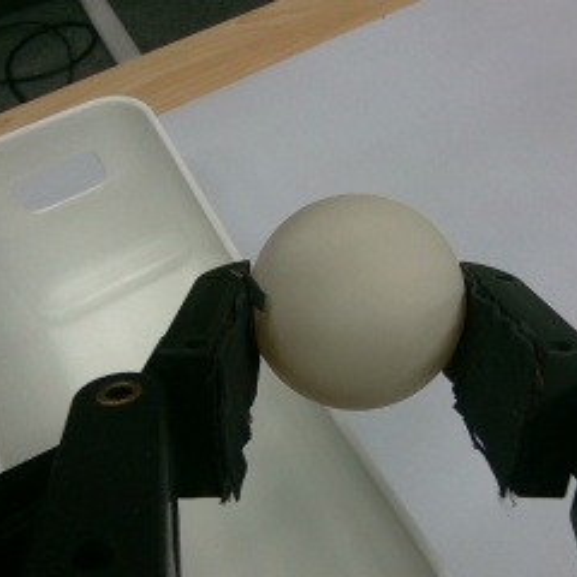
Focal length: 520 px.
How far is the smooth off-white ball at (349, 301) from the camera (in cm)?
9.2
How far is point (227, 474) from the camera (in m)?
0.080
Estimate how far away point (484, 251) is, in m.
0.289
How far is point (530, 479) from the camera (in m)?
0.079
